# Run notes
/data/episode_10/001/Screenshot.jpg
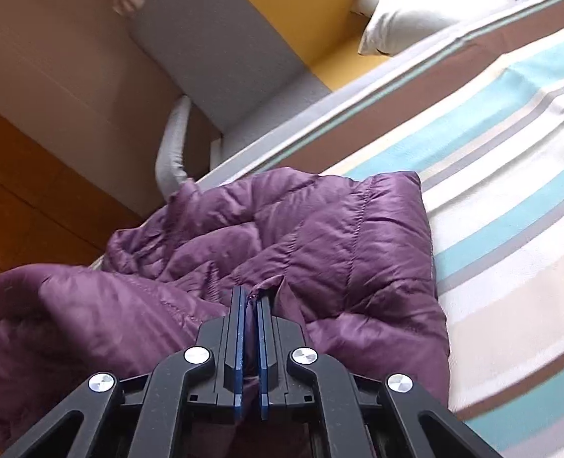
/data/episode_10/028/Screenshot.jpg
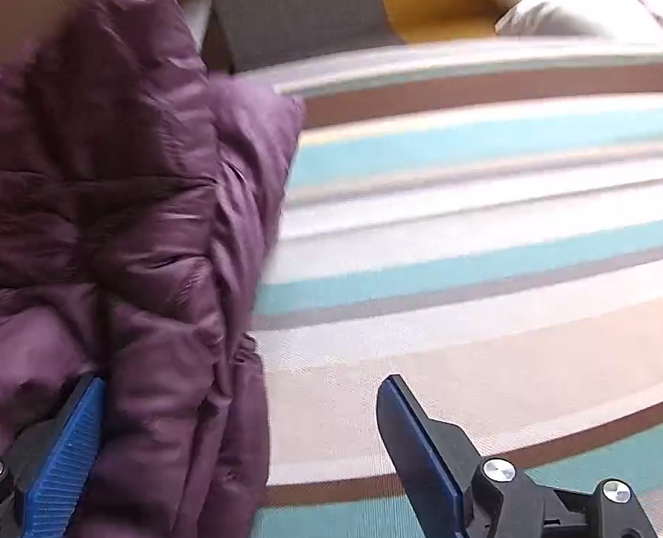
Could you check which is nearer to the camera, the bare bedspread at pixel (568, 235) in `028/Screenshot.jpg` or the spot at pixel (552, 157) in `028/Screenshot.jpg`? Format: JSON {"answer": "bare bedspread at pixel (568, 235) in `028/Screenshot.jpg`"}
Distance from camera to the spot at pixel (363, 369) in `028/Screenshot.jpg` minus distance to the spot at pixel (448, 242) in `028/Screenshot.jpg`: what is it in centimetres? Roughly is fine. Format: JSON {"answer_cm": -5}
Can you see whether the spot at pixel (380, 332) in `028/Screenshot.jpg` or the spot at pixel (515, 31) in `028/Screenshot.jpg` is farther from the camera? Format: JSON {"answer": "spot at pixel (515, 31) in `028/Screenshot.jpg`"}
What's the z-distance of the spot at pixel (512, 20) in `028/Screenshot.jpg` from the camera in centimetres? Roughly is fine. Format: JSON {"answer_cm": 66}
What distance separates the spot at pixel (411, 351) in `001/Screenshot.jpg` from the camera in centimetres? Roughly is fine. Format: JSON {"answer_cm": 11}
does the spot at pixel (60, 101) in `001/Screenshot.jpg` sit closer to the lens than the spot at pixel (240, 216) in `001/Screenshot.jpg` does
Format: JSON {"answer": false}
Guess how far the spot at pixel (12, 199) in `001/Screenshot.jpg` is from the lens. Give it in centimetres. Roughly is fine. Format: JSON {"answer_cm": 99}
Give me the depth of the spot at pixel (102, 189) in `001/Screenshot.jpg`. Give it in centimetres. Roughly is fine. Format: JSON {"answer_cm": 152}
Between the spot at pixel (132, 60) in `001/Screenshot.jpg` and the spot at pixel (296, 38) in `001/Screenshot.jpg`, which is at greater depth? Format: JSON {"answer": "spot at pixel (132, 60) in `001/Screenshot.jpg`"}
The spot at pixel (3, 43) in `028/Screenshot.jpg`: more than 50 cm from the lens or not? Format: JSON {"answer": true}
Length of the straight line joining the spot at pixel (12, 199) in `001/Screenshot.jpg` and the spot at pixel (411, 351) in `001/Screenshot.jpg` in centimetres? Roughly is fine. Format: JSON {"answer_cm": 156}
